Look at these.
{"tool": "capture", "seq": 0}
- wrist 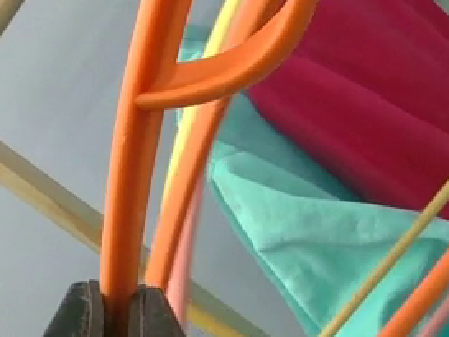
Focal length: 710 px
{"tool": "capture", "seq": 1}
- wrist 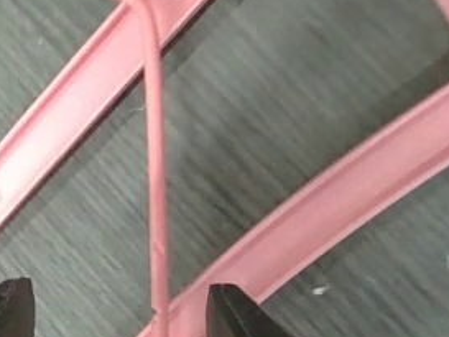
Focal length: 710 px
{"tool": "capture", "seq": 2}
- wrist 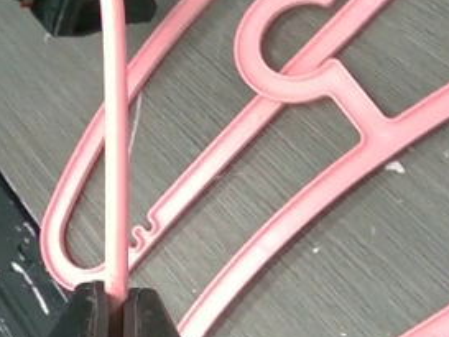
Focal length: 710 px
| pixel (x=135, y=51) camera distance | 50.0cm |
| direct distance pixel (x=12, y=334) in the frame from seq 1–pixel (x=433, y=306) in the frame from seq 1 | 11.5cm |
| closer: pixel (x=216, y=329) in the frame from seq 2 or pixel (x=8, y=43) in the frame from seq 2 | pixel (x=216, y=329) in the frame from seq 2 |
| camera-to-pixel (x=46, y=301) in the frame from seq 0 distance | 79.2cm |
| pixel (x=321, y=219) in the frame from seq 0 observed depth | 35.6cm |
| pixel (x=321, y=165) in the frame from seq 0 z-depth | 45.8cm |
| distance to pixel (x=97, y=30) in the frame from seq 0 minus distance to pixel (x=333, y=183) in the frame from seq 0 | 24.4cm |
